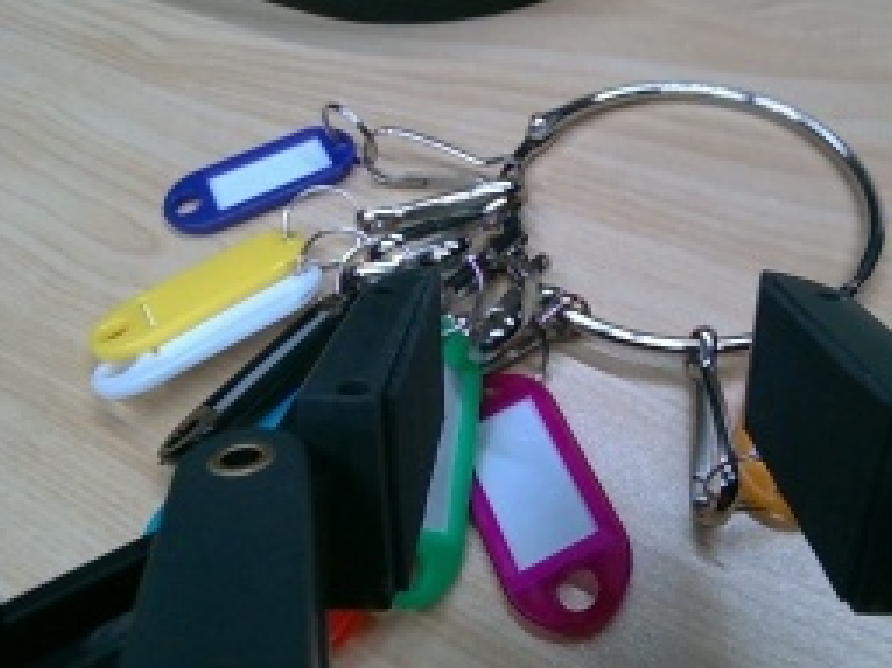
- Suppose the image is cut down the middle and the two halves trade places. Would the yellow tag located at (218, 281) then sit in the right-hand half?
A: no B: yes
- B
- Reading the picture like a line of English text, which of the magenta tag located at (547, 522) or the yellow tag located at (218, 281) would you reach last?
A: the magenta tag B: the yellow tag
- A
